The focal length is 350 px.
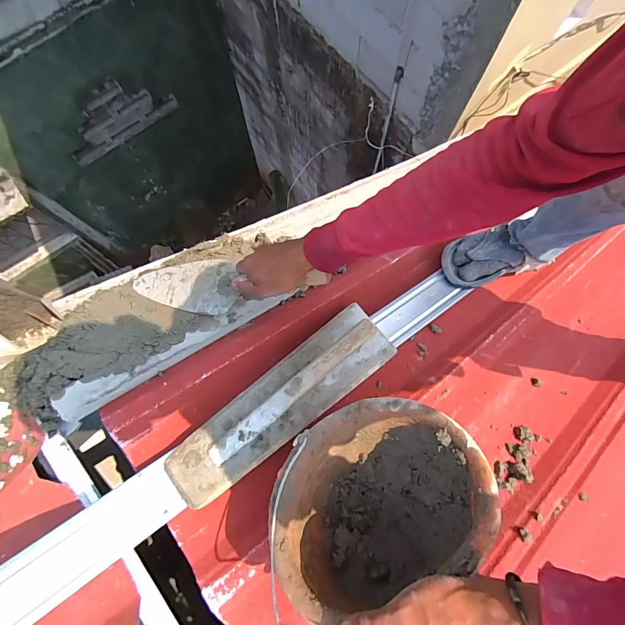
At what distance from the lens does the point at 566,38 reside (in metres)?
1.80

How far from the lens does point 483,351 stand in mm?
703

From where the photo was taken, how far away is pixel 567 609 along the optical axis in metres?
0.26

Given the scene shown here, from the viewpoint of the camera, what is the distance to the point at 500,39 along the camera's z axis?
142.1 centimetres

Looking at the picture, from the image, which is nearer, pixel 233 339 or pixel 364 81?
pixel 233 339

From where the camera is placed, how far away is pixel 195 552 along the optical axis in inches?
19.01

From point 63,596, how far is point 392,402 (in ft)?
1.49

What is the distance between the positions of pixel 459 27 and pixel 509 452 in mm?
1696

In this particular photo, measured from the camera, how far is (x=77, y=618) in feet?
1.72

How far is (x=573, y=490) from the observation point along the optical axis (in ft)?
2.13

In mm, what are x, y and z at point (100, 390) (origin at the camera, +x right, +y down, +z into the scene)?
(-291, 108, 487)

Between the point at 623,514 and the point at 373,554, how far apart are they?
56.5 cm

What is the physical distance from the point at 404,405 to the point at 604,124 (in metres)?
0.37

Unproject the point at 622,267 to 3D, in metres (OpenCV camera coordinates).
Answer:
(0.820, -0.119, 0.935)

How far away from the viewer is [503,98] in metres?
1.81

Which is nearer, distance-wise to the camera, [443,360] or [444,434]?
[444,434]

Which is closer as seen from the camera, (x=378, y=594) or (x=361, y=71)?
(x=378, y=594)

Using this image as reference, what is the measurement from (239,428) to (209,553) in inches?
6.76

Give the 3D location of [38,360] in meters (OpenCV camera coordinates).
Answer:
(-0.385, 0.068, 0.497)

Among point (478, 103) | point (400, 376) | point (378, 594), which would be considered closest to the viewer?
point (378, 594)

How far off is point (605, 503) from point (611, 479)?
0.169 feet

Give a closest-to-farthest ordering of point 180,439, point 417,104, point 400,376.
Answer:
1. point 180,439
2. point 400,376
3. point 417,104

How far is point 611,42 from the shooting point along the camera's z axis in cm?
21.3
